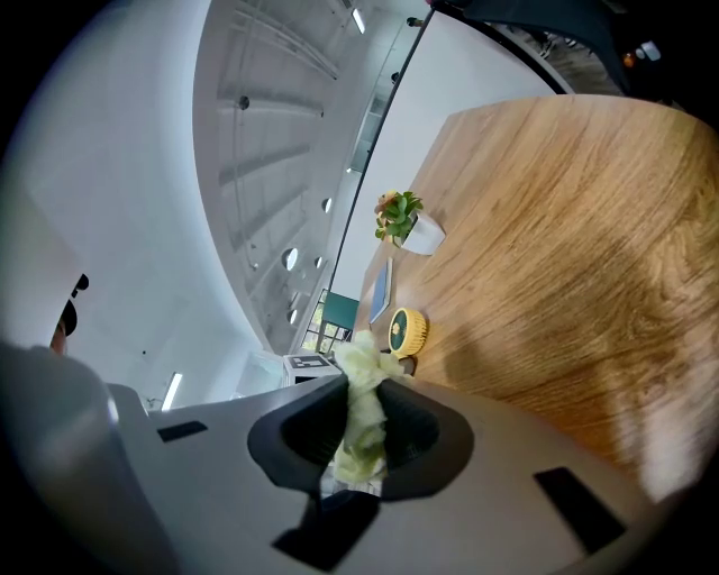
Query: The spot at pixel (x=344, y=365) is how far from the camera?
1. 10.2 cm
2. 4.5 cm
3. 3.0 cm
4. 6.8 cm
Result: 1
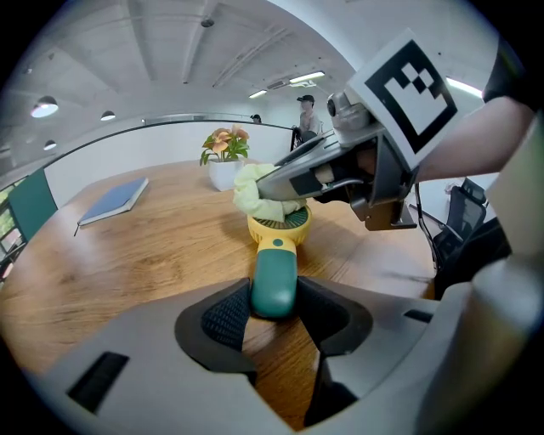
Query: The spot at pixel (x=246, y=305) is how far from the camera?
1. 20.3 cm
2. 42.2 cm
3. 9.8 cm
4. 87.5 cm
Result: 3
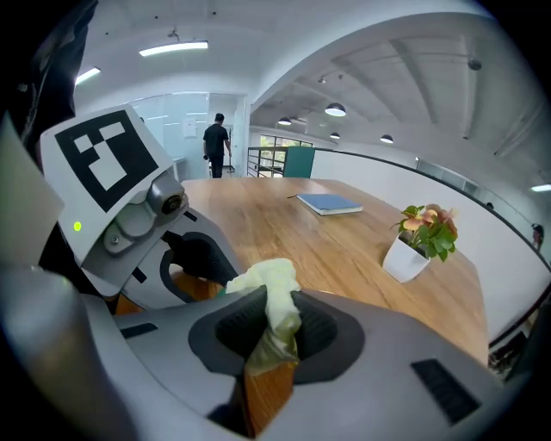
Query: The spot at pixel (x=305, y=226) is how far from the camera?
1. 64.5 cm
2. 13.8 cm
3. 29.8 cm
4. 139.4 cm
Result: 3
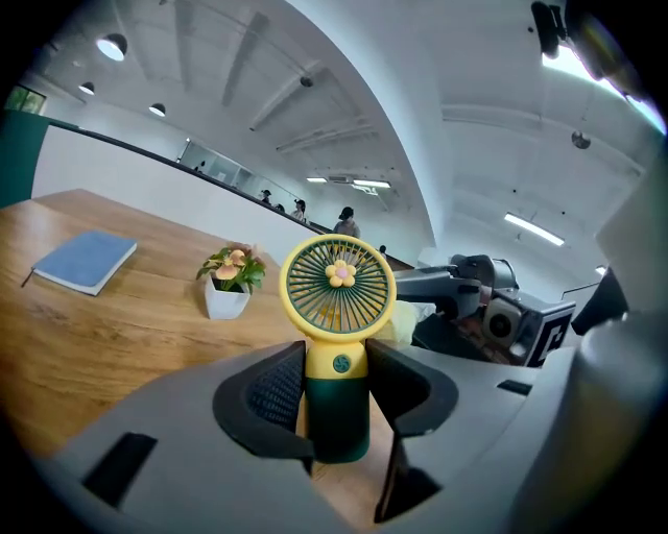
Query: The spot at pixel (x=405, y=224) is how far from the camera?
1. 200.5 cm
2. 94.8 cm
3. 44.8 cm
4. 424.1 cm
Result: 4
